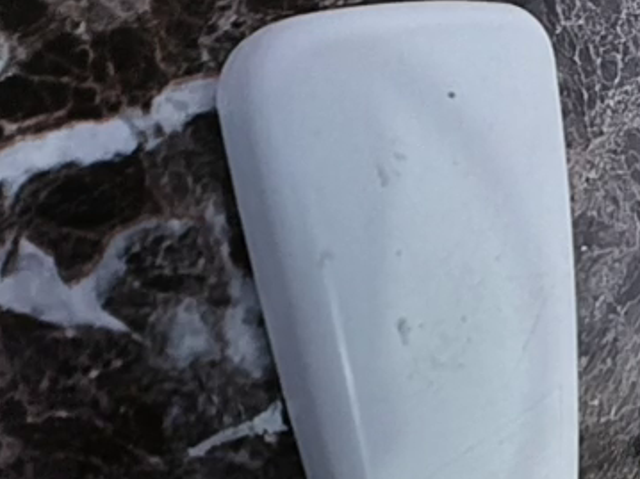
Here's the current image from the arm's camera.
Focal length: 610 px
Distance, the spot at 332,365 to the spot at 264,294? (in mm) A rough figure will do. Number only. 12
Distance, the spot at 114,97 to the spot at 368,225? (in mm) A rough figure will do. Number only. 36
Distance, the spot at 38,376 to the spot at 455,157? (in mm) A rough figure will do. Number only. 61
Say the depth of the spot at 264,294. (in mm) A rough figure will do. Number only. 77
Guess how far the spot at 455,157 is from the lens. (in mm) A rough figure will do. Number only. 80
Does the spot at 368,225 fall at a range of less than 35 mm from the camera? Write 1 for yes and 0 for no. 0
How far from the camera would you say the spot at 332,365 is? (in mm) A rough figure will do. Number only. 73
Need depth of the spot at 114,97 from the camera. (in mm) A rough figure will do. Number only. 73
